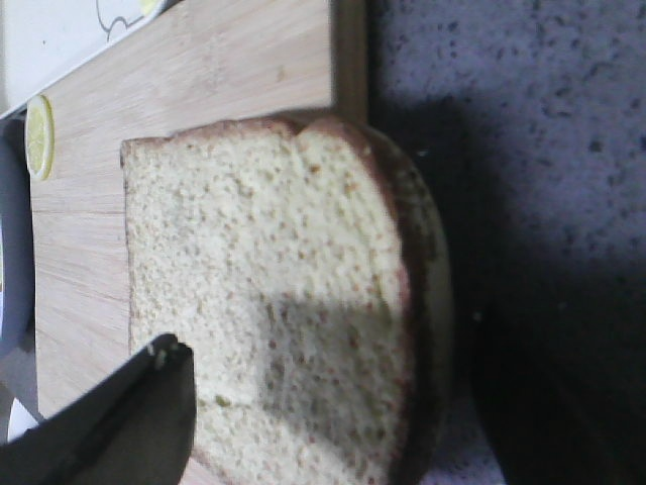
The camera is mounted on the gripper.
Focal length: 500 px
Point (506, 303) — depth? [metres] 0.125
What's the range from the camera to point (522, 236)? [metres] 0.121
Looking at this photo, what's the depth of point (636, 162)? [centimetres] 10.4
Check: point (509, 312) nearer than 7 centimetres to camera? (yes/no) No.
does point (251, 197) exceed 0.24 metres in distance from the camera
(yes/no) No.
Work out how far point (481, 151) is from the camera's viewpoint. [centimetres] 12.8
